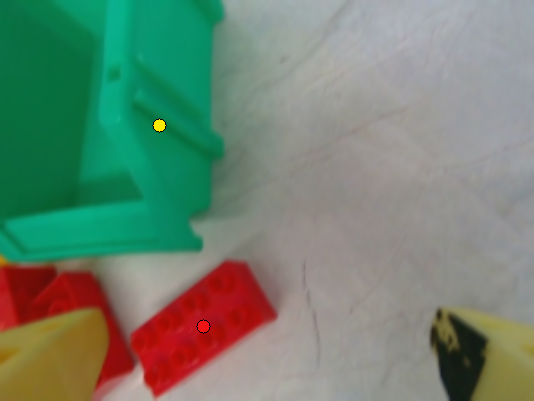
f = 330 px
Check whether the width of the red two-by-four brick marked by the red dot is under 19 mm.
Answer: nope
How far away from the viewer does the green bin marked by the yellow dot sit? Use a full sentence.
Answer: The distance from the camera to the green bin marked by the yellow dot comes out to 134 mm.
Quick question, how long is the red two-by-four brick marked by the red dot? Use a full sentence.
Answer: The true length of the red two-by-four brick marked by the red dot, not its pixel size, is 66 mm.
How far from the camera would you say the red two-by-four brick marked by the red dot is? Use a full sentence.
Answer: Seen from the camera, the red two-by-four brick marked by the red dot lies at a depth of 144 mm.
